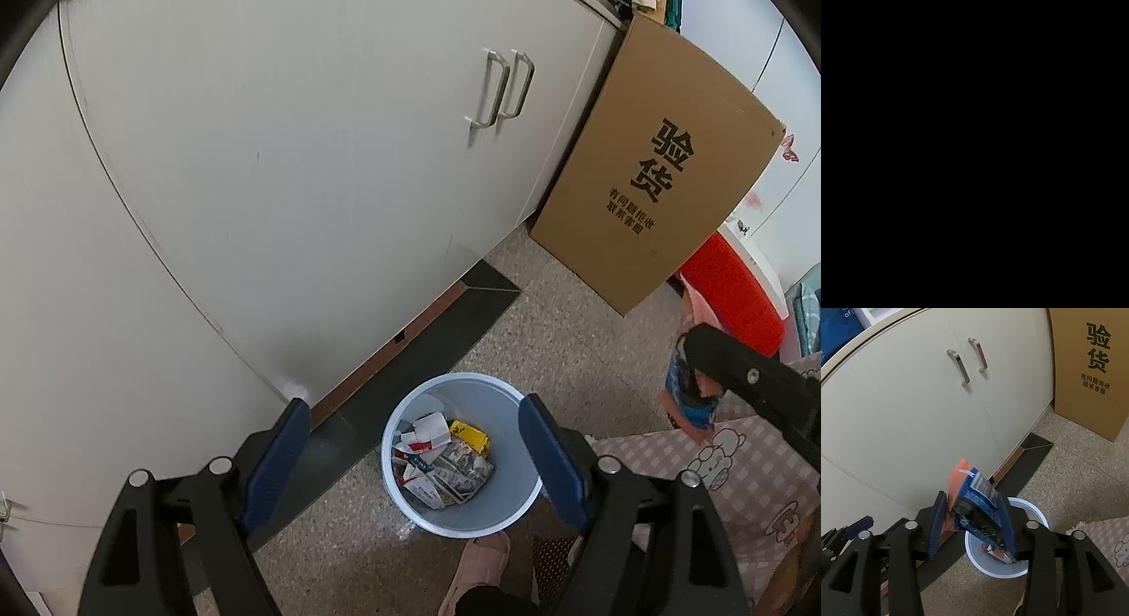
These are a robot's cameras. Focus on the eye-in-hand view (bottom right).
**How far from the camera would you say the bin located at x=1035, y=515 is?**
Roughly 0.441 m from the viewpoint.

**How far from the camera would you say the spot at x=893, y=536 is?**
Roughly 0.066 m from the viewpoint.

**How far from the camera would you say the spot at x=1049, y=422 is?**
Roughly 0.858 m from the viewpoint.

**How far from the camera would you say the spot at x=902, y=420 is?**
Roughly 0.304 m from the viewpoint.

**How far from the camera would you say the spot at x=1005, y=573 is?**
Roughly 0.369 m from the viewpoint.

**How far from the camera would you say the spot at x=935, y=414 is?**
Roughly 0.355 m from the viewpoint.

